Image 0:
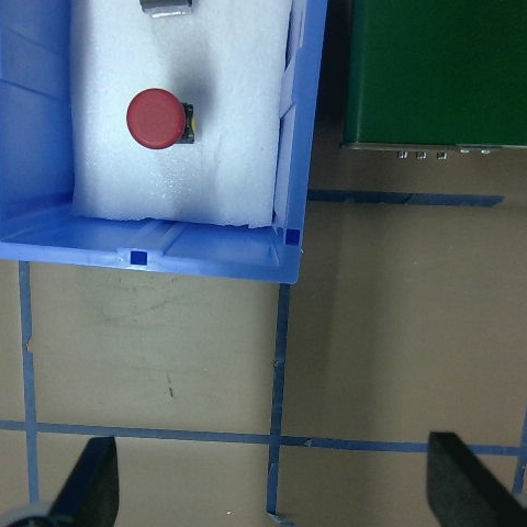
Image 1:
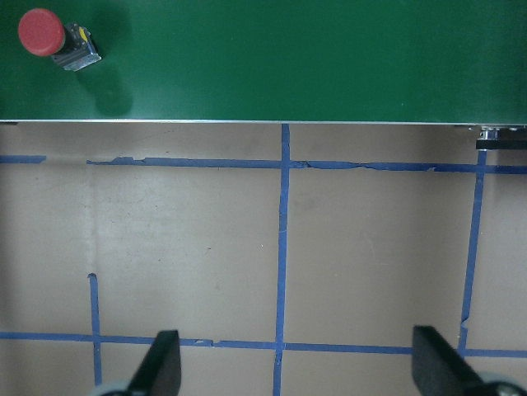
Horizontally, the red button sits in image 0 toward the left.
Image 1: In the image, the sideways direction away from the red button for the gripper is right.
